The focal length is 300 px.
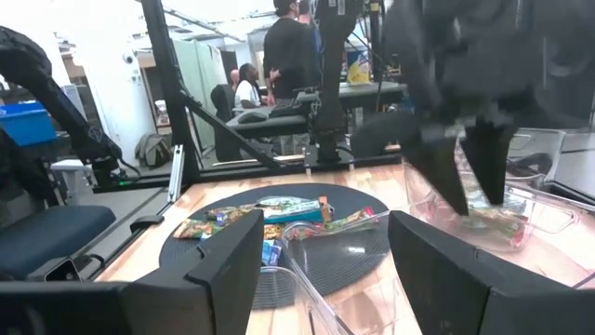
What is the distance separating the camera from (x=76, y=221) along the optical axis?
1.481 meters

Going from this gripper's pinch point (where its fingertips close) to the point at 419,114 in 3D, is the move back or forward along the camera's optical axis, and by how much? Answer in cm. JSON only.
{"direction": "forward", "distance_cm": 13.6}

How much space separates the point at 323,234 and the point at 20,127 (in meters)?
2.418

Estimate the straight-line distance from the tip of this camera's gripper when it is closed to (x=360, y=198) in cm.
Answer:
48.2

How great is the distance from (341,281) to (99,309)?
14.08 inches

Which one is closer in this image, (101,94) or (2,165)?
(2,165)

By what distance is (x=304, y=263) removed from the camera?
401mm

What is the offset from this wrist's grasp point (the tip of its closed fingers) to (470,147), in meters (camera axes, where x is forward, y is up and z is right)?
(0.179, 0.039, 0.156)

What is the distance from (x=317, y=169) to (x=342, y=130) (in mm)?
118

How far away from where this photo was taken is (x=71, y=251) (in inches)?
53.24

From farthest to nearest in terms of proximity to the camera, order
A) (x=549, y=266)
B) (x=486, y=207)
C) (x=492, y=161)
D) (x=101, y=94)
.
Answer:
1. (x=101, y=94)
2. (x=486, y=207)
3. (x=549, y=266)
4. (x=492, y=161)

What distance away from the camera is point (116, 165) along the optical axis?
0.825 metres

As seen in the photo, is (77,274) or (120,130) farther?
(120,130)

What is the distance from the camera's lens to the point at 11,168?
5.105ft

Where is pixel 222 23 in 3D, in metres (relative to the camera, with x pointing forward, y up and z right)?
(3.572, 1.730, -0.896)

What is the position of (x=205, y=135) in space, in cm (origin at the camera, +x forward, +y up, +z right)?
(83.3, 9.3, -25.4)

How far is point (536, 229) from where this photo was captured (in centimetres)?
41.2

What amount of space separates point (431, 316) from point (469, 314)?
17 millimetres

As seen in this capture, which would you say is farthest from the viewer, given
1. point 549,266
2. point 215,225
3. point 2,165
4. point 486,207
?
point 2,165

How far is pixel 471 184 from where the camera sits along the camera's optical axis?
0.428 m

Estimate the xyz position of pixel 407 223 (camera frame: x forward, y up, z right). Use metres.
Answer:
(0.092, -0.017, 0.034)

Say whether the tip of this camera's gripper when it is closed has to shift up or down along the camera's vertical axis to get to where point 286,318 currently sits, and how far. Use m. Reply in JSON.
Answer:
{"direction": "down", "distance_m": 0.140}

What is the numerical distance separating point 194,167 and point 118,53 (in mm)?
3449

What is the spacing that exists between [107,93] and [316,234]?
12.331ft

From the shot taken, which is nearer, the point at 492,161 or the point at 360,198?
the point at 492,161

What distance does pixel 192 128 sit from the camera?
2.538ft

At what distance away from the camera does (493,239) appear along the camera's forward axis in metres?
0.398
